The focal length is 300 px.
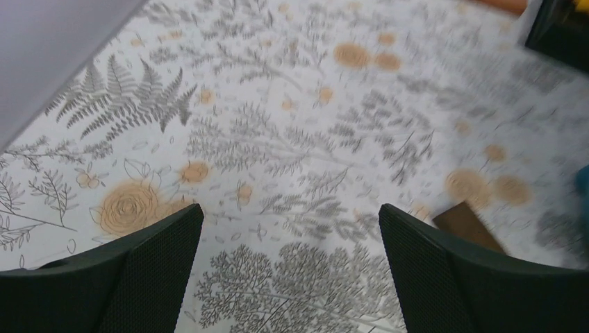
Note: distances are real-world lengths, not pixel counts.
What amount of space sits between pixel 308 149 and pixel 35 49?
0.286m

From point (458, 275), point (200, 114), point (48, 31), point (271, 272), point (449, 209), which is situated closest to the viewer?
point (458, 275)

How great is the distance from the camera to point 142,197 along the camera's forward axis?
0.231m

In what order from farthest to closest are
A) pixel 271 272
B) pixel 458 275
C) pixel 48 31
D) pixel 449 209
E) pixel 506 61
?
pixel 506 61
pixel 48 31
pixel 449 209
pixel 271 272
pixel 458 275

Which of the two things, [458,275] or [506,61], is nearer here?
[458,275]

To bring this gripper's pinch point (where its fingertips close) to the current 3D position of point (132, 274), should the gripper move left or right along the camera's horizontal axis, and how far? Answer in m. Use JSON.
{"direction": "left", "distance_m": 0.045}

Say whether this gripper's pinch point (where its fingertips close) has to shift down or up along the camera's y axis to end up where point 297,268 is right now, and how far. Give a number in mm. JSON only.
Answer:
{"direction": "down", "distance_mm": 53}

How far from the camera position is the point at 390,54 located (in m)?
0.334

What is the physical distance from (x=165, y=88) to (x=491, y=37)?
38.5 centimetres

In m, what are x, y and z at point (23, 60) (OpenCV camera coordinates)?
(-0.261, -0.105, 0.283)

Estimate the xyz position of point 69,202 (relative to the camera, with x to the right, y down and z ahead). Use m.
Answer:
(-0.173, 0.025, 0.225)

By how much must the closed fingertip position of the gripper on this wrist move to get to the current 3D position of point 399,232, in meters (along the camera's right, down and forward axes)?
(0.045, 0.008, -0.025)

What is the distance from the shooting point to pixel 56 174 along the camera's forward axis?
0.235m

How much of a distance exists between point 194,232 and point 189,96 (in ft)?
0.601

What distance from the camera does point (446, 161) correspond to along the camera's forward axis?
27.1 cm

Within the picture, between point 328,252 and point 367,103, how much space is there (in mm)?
154

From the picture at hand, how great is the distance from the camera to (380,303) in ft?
0.683

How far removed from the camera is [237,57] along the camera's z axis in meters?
0.313

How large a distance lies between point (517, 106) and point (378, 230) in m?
0.219

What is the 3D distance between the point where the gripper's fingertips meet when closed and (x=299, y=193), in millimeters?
95

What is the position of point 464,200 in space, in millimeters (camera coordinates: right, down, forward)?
(135, 25, 237)

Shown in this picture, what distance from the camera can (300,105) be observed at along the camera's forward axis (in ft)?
0.945

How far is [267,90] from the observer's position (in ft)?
0.965

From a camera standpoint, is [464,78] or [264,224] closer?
[264,224]

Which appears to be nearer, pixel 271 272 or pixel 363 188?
pixel 271 272

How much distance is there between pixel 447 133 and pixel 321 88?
13.1 cm

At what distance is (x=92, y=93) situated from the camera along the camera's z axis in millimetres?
276
